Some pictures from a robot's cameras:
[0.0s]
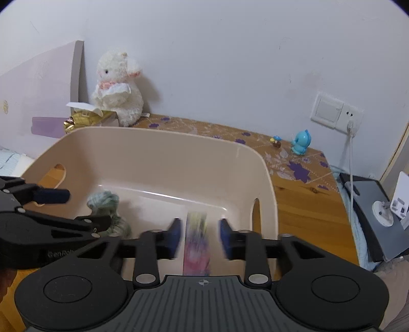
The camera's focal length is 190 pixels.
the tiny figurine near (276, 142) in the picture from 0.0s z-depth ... 505 millimeters
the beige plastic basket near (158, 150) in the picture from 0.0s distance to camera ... 278 millimeters
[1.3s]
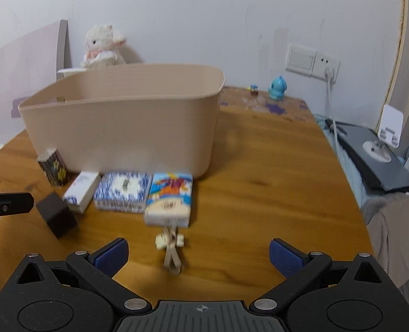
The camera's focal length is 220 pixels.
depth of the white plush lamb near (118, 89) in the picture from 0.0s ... 449 millimeters
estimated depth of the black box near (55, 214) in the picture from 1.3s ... 198 millimeters
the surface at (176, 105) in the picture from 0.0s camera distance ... 577 millimeters
